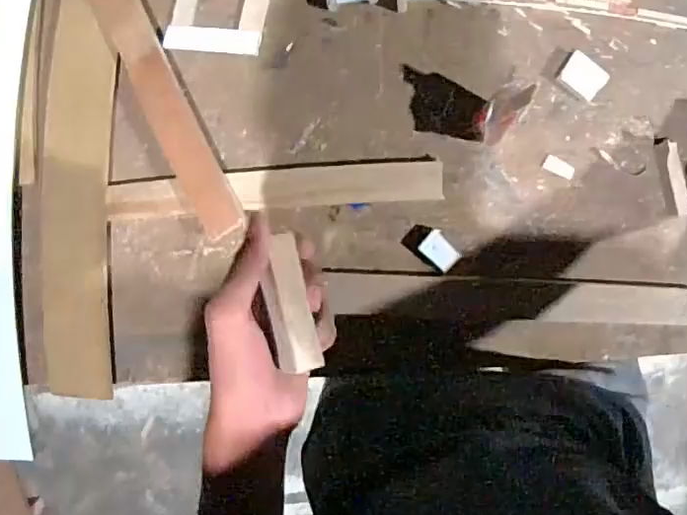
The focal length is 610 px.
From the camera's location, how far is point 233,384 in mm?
352

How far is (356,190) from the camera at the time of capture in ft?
2.09

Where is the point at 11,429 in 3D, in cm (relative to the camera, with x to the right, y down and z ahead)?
(-40.9, 19.1, 63.7)

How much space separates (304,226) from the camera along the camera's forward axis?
2.116ft

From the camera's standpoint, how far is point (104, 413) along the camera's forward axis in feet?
4.54

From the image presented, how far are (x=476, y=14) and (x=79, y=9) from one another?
1.472 feet

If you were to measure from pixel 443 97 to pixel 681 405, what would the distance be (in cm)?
116.7

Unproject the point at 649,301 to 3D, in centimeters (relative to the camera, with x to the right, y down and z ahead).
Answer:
(33.9, 4.6, 62.0)

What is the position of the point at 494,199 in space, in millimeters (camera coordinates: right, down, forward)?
(158, -63, 631)

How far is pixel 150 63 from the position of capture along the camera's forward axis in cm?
61.7

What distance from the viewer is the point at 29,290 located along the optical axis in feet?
2.17

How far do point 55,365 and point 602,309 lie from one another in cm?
62.7

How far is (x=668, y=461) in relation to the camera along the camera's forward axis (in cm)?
136.6

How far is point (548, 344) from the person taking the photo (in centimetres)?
63.1

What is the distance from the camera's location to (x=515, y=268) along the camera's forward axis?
2.085 feet

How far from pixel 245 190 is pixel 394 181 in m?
0.16
